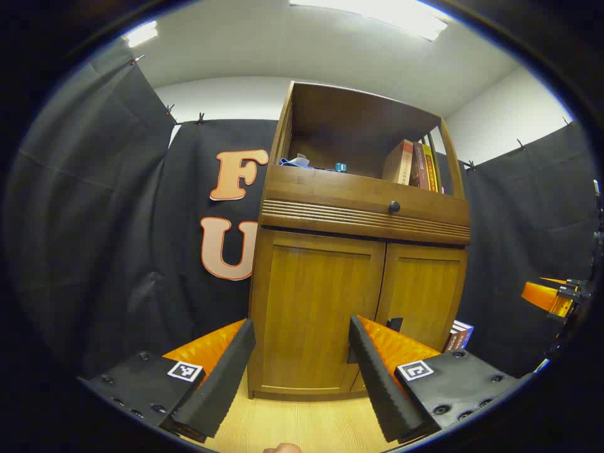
- Distance of the round knob @ (394, 206) from the lens?
(A) 67.9 cm (B) 40.9 cm
- B
- Distance of the small dark handle @ (394, 324) from the lens?
(A) 9.3 cm (B) 4.7 cm (C) 18.5 cm (D) 36.6 cm
- D
- Distance of pixel (411, 363) from the lens?
(A) 6.5 cm (B) 9.4 cm
- A
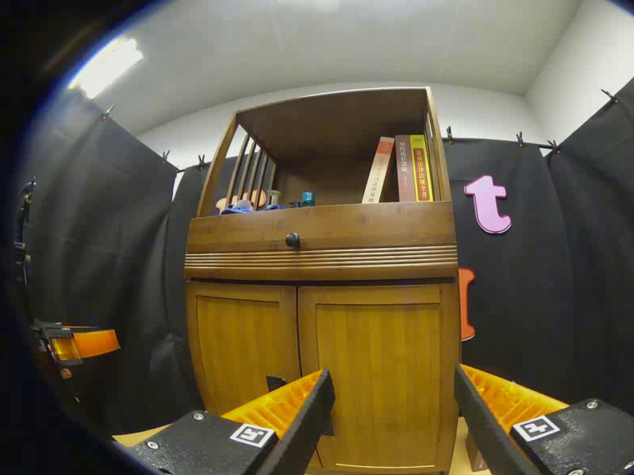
- Distance of the dark handle @ (274, 382) from the lens?
(A) 78.8 cm (B) 19.7 cm (C) 39.4 cm (D) 9.8 cm
- C
- Distance of the round knob @ (291, 239) from the lens?
(A) 45.3 cm (B) 64.0 cm
- A
- Distance of pixel (309, 349) from the lens?
(A) 65.4 cm (B) 41.6 cm (C) 102.7 cm
- B
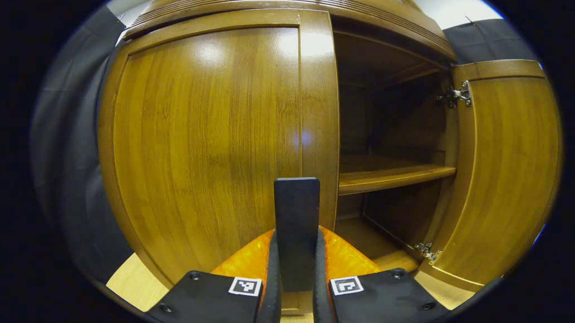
- Distance of pixel (364, 95) from the lens?
(A) 69.7 cm (B) 99.9 cm (C) 48.6 cm (D) 143.2 cm
- C
- Distance of pixel (397, 228) from the lens?
(A) 39.5 cm (B) 26.0 cm (C) 60.2 cm
- A
- Distance of pixel (429, 133) from the lens?
(A) 10.2 cm (B) 46.5 cm (C) 28.0 cm (D) 16.9 cm
- C
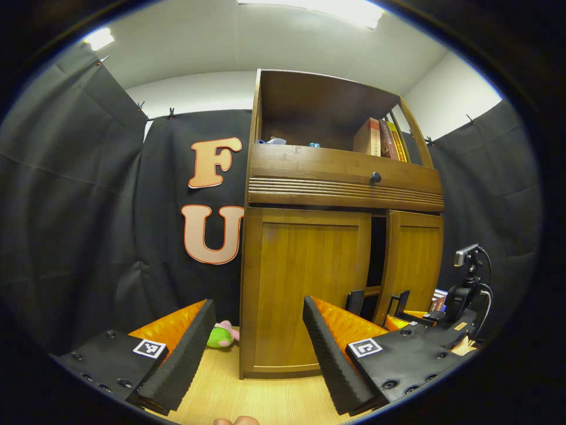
- Distance of the wooden shoe cabinet @ (293, 177) from the lens?
(A) 17.3 cm (B) 11.5 cm (C) 38.7 cm (D) 25.9 cm
- C
- Distance of the knob @ (375, 176) from the lens?
(A) 73.8 cm (B) 38.6 cm (C) 20.2 cm (D) 10.6 cm
- B
- Distance of pixel (188, 168) from the lens?
(A) 86.9 cm (B) 41.7 cm (C) 60.2 cm (D) 125.4 cm
- A
